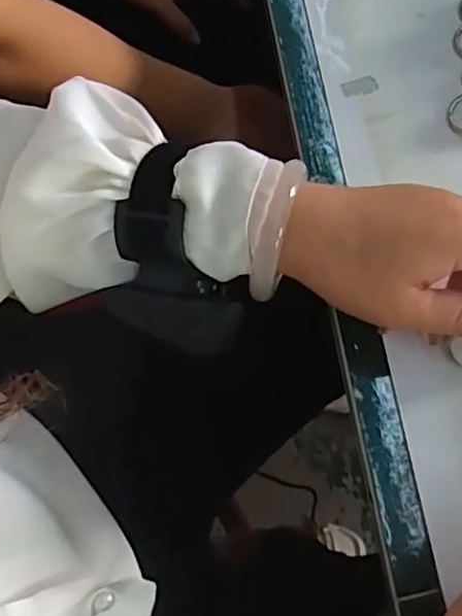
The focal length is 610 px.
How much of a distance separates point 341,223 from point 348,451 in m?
0.805

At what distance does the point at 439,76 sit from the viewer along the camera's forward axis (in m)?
0.371

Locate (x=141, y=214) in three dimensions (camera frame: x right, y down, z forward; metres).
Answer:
(-0.041, -0.044, 0.285)

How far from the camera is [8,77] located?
37.8cm

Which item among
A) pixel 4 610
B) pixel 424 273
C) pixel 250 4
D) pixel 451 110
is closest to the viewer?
pixel 4 610

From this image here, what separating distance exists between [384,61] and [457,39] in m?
0.053

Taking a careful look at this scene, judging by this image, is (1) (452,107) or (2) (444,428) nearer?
(2) (444,428)

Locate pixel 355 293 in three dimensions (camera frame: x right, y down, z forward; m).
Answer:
(0.056, -0.007, 0.271)

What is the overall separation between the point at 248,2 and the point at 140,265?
1.679 feet

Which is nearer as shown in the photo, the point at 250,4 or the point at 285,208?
the point at 285,208

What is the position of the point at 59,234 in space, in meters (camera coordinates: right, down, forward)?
(-0.080, -0.036, 0.294)

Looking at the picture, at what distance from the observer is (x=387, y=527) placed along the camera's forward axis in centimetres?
29.4

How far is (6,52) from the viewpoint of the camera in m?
0.360

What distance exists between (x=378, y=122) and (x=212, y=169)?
148mm

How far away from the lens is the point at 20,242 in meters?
0.299

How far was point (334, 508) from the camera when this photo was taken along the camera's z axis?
0.996m

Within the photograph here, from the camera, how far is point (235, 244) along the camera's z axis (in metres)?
0.274

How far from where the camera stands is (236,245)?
27.5cm

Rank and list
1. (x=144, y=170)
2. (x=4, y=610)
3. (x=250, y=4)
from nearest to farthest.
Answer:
(x=4, y=610)
(x=144, y=170)
(x=250, y=4)

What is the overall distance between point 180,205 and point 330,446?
799 millimetres

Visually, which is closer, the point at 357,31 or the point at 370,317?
the point at 370,317

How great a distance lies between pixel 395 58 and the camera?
379 millimetres

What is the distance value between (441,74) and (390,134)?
0.057m
